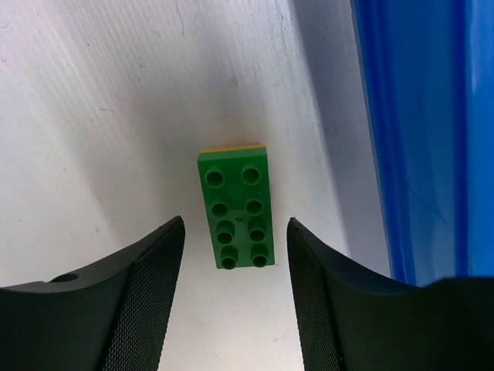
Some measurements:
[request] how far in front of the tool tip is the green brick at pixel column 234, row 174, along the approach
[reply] 1.0cm
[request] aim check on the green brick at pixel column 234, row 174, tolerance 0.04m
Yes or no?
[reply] yes
